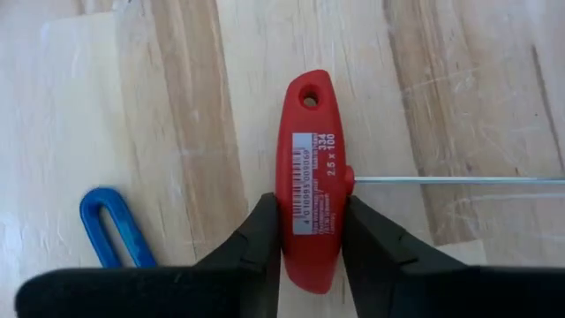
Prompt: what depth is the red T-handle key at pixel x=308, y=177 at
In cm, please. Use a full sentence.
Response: The red T-handle key at pixel x=308, y=177 sits 8.6 centimetres from the camera.

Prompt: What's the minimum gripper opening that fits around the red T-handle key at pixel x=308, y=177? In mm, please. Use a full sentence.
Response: The red T-handle key at pixel x=308, y=177 is approximately 25 millimetres in width.

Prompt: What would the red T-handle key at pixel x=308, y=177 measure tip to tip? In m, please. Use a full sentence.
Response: The longest visible dimension of the red T-handle key at pixel x=308, y=177 is 0.070 metres.

